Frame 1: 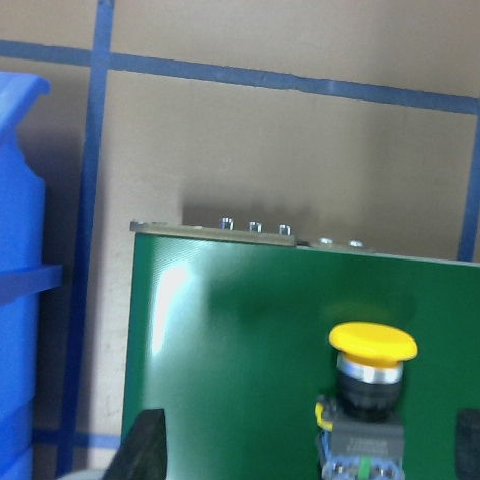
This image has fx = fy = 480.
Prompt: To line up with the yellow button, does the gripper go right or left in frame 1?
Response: right

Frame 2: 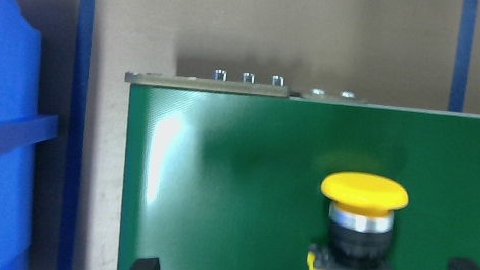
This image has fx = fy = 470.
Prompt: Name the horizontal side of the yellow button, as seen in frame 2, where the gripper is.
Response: left

